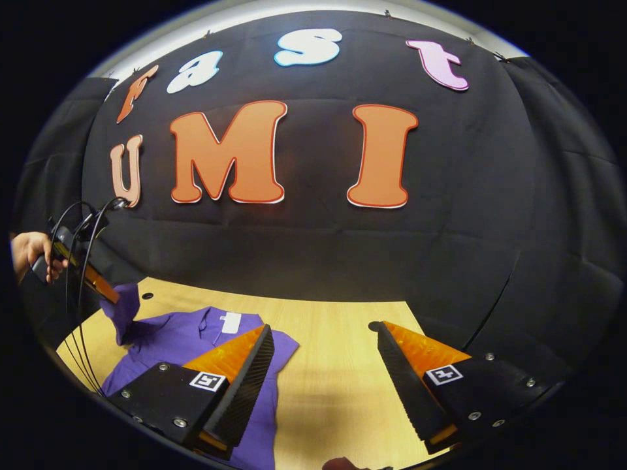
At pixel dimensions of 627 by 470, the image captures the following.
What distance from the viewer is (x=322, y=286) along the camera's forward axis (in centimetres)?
66.7

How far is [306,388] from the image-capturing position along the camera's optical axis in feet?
1.07

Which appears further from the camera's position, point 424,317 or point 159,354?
point 424,317

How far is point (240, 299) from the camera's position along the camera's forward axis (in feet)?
2.23

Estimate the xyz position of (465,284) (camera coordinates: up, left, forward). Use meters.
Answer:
(-0.206, -0.564, 0.607)

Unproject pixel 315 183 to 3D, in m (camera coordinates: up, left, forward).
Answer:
(0.148, -0.006, 0.513)

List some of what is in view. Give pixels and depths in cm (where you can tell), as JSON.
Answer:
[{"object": "black cloth wall", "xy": [316, 248], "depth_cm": 60.0}, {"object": "cardigan", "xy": [185, 339], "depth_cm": 40.7}, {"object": "table", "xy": [329, 391], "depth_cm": 31.7}, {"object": "sleeve cuff", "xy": [122, 312]}]

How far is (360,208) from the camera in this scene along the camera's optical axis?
1.773 ft

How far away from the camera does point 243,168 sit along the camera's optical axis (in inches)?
19.23

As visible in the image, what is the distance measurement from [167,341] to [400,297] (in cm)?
76.5

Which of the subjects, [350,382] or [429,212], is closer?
[350,382]

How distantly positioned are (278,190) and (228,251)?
10.90 inches

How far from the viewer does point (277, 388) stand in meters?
0.32

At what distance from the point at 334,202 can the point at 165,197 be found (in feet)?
1.73

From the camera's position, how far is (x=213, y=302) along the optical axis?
0.64 m

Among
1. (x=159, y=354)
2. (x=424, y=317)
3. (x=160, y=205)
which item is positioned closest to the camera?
(x=159, y=354)

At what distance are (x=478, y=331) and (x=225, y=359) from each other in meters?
1.04

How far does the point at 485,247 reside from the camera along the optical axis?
1.794 ft
